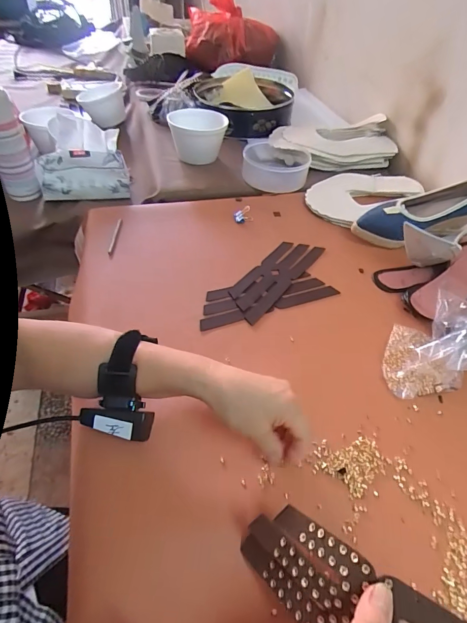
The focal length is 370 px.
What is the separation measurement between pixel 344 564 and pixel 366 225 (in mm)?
515

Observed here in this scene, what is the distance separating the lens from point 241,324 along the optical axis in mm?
516

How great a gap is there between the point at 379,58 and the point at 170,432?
139.6 cm

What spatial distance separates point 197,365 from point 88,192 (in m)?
0.575

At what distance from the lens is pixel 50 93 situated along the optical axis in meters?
1.193

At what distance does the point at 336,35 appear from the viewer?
1.145m

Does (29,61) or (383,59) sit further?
(29,61)

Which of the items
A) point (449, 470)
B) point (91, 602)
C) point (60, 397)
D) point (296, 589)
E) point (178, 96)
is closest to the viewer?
point (296, 589)

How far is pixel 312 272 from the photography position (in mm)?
593

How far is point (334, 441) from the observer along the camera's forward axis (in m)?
0.403

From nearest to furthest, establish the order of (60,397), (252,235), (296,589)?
(296,589) → (252,235) → (60,397)

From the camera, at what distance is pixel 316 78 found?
4.181 feet

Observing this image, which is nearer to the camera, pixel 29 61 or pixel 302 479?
pixel 302 479

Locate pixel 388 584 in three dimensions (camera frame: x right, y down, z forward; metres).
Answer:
(0.102, 0.178, 0.241)

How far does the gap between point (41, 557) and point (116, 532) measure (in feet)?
0.334

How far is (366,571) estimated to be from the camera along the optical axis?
249 millimetres

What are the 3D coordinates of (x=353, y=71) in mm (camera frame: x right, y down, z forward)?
(408, -818, 1255)

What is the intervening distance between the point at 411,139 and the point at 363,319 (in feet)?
1.637

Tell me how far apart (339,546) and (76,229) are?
70.5 cm

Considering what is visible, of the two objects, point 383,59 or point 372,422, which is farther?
point 383,59

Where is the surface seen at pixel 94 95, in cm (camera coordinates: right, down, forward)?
(-37.4, -57.9, 98.9)

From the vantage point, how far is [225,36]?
1.162m

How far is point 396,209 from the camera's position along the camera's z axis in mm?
613
